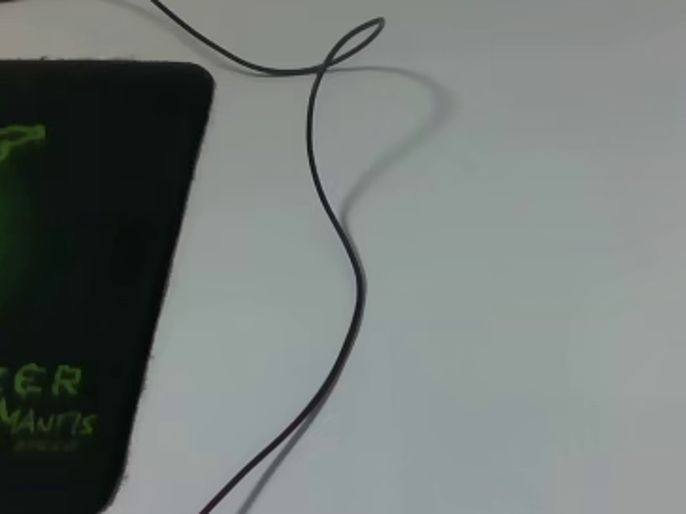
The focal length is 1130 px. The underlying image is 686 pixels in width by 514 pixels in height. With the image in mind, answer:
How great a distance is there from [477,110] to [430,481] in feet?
0.644

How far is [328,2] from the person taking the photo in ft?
1.932

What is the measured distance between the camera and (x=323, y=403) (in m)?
0.428

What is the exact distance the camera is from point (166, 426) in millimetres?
427

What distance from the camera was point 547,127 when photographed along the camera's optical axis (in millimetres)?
517

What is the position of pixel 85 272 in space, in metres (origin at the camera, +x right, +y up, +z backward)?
(-0.108, -0.006, -0.478)

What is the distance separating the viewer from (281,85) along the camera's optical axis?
1.804 feet

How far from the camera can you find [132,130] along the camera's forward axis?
53.4cm

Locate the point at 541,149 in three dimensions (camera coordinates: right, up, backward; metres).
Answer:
(0.089, 0.048, -0.508)

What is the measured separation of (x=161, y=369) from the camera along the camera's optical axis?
44.5 cm

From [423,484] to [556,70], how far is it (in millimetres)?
231

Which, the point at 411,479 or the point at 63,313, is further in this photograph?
the point at 63,313

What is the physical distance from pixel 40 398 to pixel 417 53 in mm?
247

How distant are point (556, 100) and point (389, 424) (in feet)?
0.625

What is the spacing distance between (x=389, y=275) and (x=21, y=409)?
0.154 m

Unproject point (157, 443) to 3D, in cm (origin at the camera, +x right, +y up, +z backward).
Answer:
(-6.9, -7.0, -42.3)

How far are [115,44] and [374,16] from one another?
13.0 centimetres

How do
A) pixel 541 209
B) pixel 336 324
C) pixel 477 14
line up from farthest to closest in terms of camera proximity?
pixel 477 14
pixel 541 209
pixel 336 324

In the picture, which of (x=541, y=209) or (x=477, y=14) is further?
(x=477, y=14)

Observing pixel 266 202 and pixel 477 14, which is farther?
pixel 477 14

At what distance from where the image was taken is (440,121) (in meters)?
0.525

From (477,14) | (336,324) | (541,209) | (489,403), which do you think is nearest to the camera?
(489,403)

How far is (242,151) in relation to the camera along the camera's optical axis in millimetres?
522
